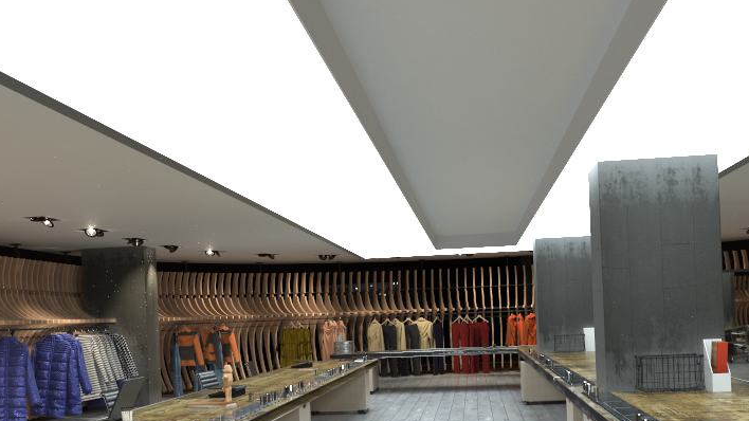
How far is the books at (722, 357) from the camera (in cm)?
704.2
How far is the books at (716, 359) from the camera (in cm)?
704.8
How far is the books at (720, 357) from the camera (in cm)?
704.5
